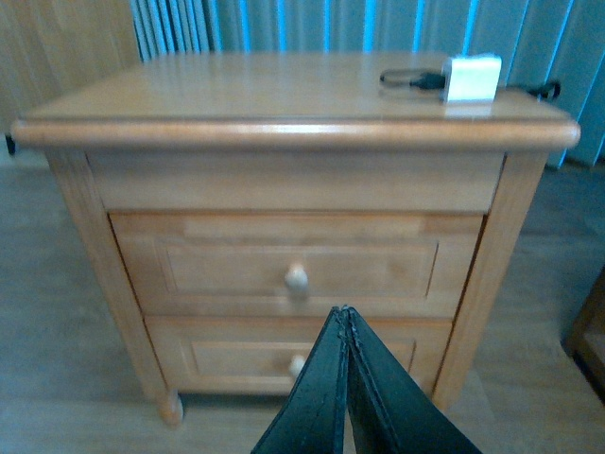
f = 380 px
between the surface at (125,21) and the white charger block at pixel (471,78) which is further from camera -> surface at (125,21)
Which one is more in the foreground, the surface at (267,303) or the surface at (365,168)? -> surface at (365,168)
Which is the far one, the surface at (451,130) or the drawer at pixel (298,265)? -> drawer at pixel (298,265)
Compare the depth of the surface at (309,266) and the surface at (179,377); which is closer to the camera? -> surface at (309,266)
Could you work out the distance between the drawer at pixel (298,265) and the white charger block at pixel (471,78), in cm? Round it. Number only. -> 24
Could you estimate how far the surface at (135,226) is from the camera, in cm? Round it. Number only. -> 38
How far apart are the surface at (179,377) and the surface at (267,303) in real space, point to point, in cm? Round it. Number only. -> 20
